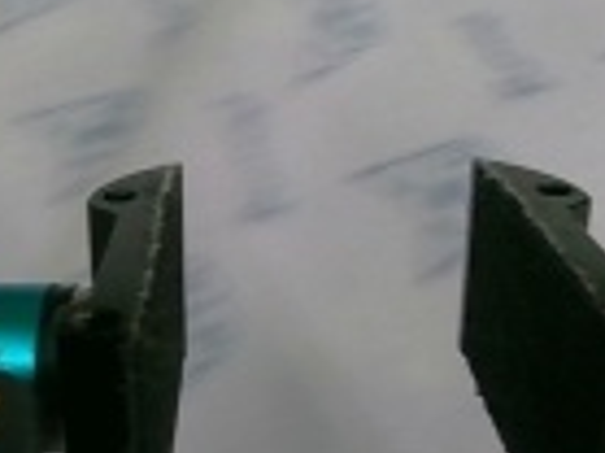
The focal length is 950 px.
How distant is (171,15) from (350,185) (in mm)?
64

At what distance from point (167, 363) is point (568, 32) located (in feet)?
0.50

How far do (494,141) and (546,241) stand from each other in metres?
0.11

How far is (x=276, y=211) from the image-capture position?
188 mm

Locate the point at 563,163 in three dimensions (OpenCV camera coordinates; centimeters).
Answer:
(5.1, -1.3, 19.2)

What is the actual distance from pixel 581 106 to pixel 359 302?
65 mm

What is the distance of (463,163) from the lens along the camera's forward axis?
7.59 inches

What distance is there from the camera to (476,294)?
117mm

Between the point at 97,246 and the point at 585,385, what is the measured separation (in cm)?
4.8

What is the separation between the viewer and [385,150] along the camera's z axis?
195 mm

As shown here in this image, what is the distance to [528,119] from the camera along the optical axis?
0.20 metres

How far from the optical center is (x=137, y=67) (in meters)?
0.21

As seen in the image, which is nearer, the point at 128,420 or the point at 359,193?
the point at 128,420

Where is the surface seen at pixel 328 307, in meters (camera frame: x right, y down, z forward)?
(0.004, 0.015, 0.176)

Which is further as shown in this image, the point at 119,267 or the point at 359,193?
the point at 359,193

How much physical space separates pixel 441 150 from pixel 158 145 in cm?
5.8

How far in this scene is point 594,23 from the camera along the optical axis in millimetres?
212

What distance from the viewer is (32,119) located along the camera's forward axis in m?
0.20

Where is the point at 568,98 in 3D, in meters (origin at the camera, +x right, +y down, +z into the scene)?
(0.055, -0.027, 0.201)

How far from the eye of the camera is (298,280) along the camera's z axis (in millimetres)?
179
